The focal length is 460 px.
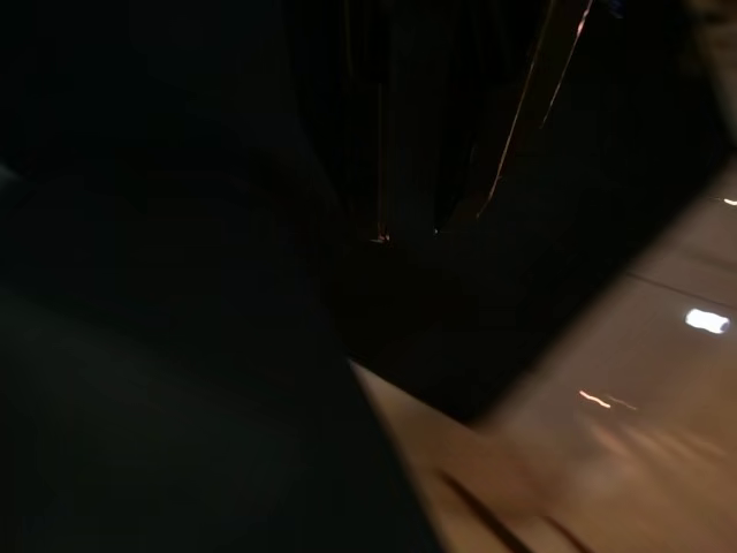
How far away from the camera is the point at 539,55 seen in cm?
6.3

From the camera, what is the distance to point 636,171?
91.7 centimetres

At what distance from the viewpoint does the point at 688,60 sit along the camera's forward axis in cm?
86.3

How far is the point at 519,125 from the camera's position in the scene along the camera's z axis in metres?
0.07
